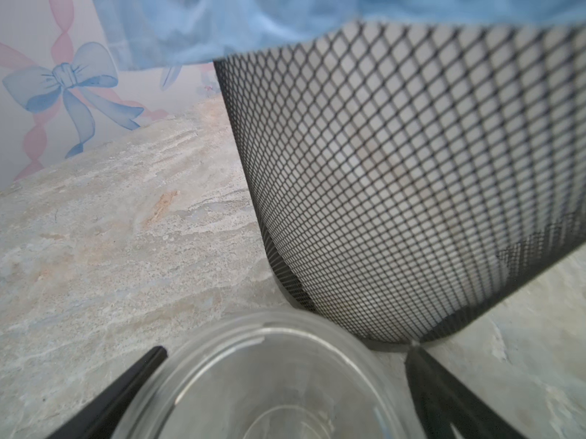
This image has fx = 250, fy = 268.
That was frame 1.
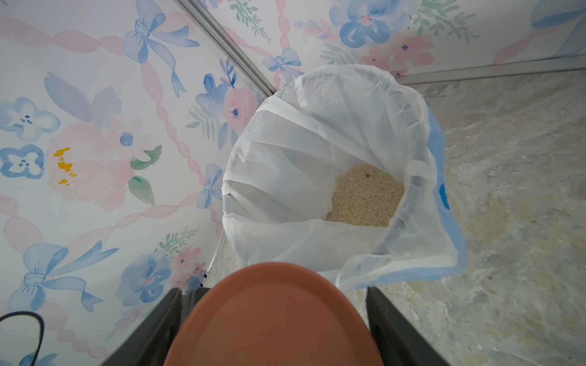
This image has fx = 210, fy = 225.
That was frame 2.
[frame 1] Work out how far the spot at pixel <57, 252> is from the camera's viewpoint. 240 millimetres
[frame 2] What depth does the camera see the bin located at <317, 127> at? 309 millimetres
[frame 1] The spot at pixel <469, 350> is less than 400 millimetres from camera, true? yes
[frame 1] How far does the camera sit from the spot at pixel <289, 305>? 196 millimetres
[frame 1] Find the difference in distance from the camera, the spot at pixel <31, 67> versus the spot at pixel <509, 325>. 164 millimetres
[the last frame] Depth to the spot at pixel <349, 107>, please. 274 millimetres
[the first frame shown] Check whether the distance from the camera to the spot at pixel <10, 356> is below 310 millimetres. yes
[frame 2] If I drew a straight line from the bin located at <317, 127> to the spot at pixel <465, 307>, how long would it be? 334 millimetres
